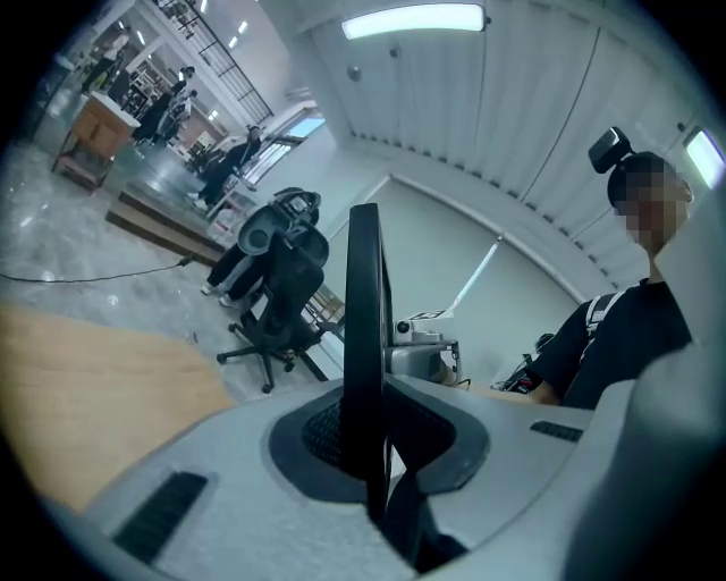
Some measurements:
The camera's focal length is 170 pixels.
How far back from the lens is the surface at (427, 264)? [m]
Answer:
Maybe 1.726 m.
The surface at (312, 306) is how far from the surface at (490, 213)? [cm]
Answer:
It comes to 206.7 cm.
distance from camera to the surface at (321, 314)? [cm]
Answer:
150.9 cm or so.
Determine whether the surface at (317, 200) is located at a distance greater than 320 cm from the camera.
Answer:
no
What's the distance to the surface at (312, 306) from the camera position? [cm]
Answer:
153.9 cm, roughly.
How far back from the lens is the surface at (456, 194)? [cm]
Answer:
I'd estimate 164.6 cm.
